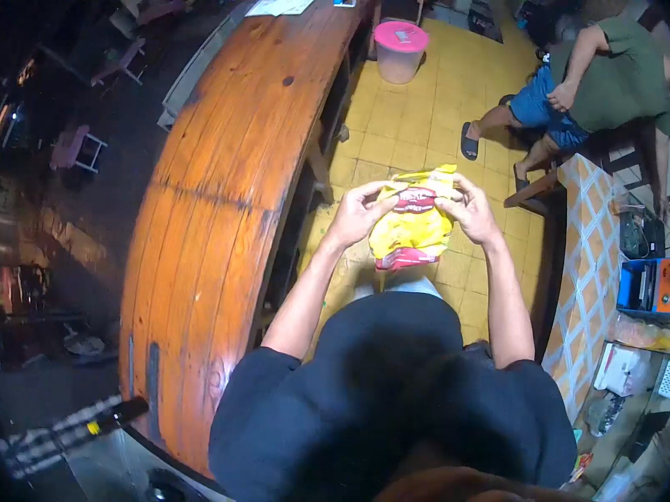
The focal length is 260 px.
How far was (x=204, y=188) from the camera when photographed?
27.72 inches

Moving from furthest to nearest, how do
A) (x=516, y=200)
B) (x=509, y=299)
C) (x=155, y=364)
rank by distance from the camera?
(x=516, y=200) > (x=155, y=364) > (x=509, y=299)

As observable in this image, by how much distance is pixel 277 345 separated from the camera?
0.388 metres

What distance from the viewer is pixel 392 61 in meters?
1.451

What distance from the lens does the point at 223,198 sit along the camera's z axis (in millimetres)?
694

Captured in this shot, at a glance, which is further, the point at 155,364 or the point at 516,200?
the point at 516,200

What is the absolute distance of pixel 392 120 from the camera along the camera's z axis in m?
1.492

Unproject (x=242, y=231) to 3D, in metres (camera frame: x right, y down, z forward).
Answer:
(-0.255, -0.053, 0.682)

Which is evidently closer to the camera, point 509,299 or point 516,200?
point 509,299

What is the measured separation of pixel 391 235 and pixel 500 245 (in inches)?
7.31

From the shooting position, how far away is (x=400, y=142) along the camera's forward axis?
1489mm

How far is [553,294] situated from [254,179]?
1.504 meters

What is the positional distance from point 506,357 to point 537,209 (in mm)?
1387

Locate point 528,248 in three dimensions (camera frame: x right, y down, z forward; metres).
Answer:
(1.221, -0.016, 1.302)

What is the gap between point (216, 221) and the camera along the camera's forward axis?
688 millimetres

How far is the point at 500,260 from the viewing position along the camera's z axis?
345 millimetres

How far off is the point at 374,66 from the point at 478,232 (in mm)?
1706

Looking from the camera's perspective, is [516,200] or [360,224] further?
[516,200]

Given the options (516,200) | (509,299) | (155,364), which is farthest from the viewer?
(516,200)

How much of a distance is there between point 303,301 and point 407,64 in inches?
72.39

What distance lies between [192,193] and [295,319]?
22.42 inches

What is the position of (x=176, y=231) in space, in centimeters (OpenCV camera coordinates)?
(-49.7, -6.2, 69.8)

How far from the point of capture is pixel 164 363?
0.634m
